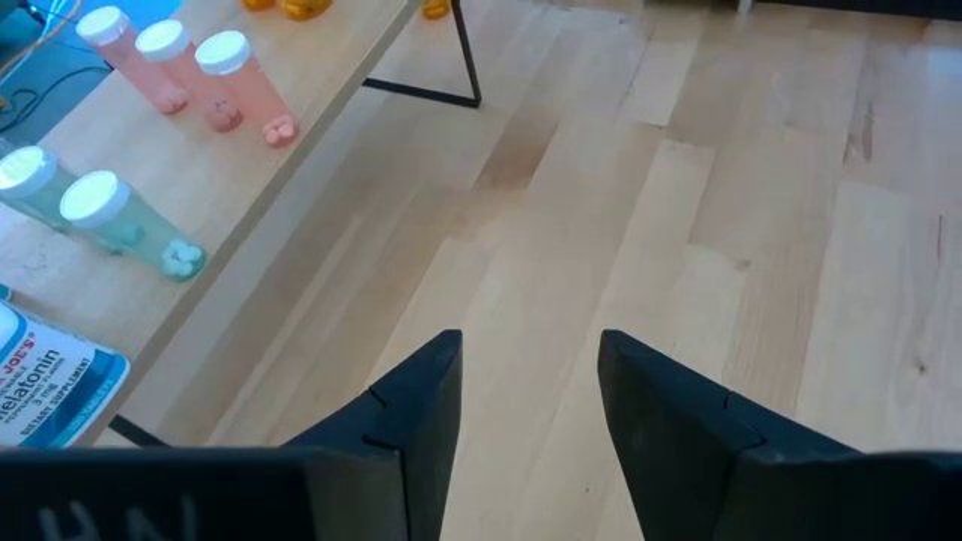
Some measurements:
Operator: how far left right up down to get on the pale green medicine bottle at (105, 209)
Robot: For the TCP to aim directly at the pale green medicine bottle at (105, 209), the required in-plane correction is 17.3 centimeters left and 1.1 centimeters up.
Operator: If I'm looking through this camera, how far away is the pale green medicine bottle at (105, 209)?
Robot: From the viewpoint of this photo, the pale green medicine bottle at (105, 209) is 20.6 centimeters away.
